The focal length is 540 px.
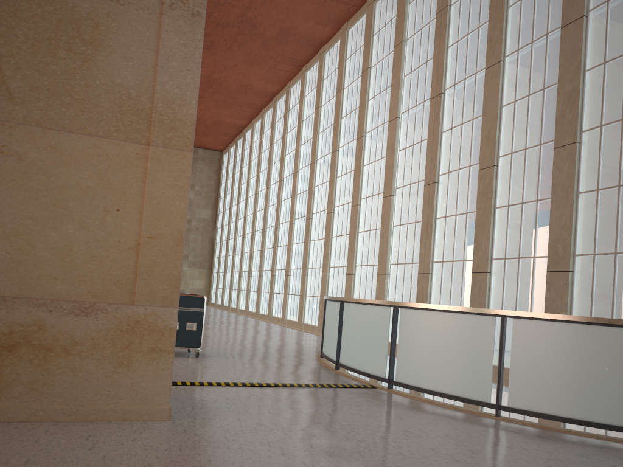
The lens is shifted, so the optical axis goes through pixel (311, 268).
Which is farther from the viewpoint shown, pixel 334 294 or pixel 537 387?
pixel 334 294

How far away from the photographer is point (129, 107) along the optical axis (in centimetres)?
689

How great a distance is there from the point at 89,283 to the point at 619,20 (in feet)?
47.1

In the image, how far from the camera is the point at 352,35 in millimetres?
29804

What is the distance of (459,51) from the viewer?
798 inches

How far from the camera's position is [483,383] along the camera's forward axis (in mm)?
9047

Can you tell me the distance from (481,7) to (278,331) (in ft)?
50.4

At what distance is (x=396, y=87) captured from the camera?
2428 centimetres

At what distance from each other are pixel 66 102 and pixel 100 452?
4.18 meters

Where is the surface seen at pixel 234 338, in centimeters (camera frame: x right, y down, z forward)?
(-276, 250, 1929)

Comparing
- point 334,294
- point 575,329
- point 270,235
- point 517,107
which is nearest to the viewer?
point 575,329

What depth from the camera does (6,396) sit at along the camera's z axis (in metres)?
6.31

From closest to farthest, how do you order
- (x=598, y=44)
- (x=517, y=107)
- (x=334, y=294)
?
(x=598, y=44) < (x=517, y=107) < (x=334, y=294)

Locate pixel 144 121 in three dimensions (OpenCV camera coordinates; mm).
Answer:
(-2156, -1905, 6951)

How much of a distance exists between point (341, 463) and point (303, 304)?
88.7ft

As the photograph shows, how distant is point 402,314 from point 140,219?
5.62 meters

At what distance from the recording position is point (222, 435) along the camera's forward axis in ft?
21.2

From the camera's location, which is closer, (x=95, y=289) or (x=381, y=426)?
(x=95, y=289)

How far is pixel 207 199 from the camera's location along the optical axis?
2408 inches

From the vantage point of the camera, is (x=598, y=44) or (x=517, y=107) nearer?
(x=598, y=44)

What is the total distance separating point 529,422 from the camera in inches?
337

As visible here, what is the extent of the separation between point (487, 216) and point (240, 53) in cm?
2429

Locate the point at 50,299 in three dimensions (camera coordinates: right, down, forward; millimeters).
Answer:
(-3163, 372, 6517)
